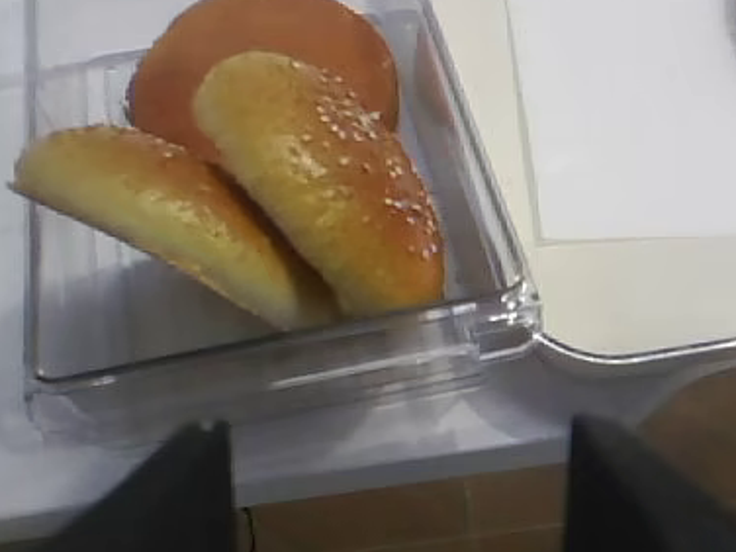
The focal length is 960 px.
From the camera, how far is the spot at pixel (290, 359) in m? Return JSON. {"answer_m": 0.251}
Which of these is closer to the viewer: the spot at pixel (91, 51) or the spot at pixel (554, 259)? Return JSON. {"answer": "spot at pixel (554, 259)"}
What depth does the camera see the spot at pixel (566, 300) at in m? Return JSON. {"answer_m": 0.311}
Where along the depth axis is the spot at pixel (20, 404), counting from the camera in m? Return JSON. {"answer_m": 0.300}
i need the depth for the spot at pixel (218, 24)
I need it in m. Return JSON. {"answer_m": 0.356}
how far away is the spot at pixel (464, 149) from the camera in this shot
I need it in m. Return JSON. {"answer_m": 0.319}
